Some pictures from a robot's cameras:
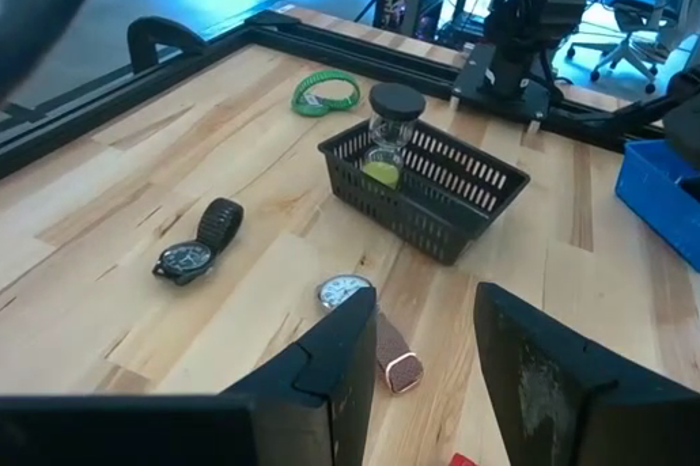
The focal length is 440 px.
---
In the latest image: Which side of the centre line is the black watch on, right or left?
left
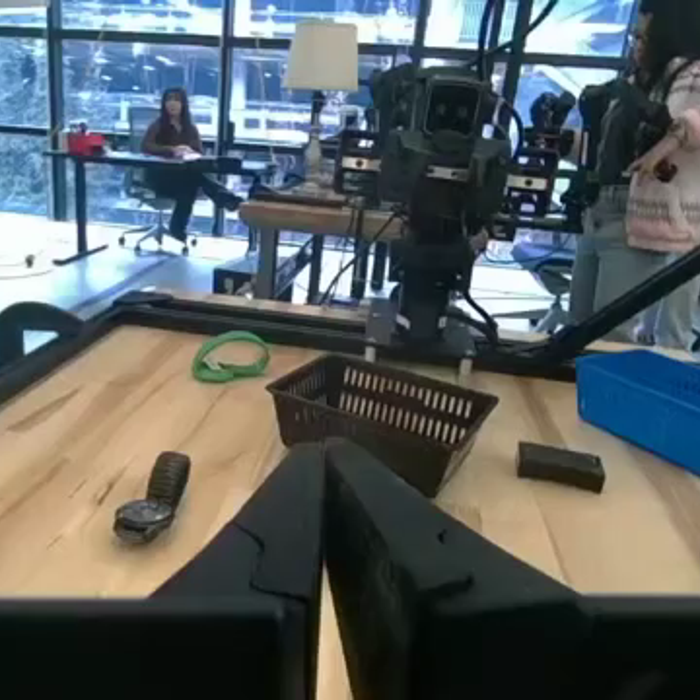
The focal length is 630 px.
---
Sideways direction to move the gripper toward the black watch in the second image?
left
